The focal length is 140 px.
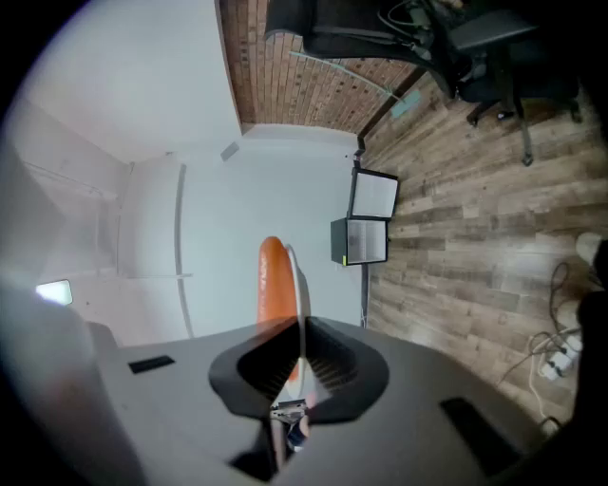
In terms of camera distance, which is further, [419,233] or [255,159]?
[255,159]

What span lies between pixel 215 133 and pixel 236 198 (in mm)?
713

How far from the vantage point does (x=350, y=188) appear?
156.1cm

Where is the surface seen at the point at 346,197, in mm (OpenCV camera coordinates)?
(461, -510, 1549)

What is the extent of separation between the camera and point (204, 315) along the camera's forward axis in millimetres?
1249

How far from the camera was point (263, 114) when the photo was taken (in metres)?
1.103

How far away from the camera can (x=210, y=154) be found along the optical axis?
3.903 feet

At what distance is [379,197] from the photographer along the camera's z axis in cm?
110.4

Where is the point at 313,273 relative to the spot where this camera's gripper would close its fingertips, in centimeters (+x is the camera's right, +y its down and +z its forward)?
(9.6, 26.9, 136.6)

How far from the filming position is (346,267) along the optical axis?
1.542 m

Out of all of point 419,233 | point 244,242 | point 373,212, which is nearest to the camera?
point 419,233

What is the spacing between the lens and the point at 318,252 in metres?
1.483

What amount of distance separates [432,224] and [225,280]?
1832 millimetres

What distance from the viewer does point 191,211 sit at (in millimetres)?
1238

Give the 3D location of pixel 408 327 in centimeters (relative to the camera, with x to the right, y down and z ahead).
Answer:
(89.2, 74.0, 98.5)

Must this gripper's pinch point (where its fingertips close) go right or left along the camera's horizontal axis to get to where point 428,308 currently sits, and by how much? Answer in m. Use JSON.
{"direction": "right", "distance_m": 0.921}

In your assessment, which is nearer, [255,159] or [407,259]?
[407,259]

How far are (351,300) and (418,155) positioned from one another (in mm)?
1562

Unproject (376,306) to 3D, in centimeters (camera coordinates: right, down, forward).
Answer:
(79.7, 70.8, 143.7)

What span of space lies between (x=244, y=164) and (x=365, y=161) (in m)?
1.378

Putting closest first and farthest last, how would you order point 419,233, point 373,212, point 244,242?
point 419,233 < point 373,212 < point 244,242

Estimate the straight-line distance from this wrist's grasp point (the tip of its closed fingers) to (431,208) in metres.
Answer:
1.176

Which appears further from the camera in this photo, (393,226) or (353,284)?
(353,284)

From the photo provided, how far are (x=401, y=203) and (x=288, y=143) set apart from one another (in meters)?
1.269

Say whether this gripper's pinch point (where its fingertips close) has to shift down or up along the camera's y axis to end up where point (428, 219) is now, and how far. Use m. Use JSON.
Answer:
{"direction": "up", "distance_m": 0.220}

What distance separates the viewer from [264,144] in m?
1.328

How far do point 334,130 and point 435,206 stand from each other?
1324 mm
